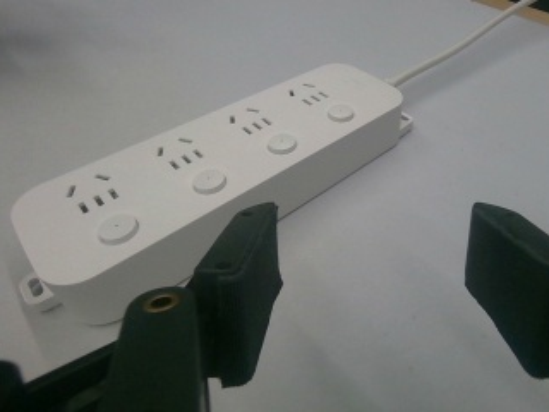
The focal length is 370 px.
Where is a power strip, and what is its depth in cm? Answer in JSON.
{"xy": [119, 225], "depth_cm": 15.0}
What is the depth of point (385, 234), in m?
0.194
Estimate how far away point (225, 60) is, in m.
0.320
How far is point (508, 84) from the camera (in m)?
0.301
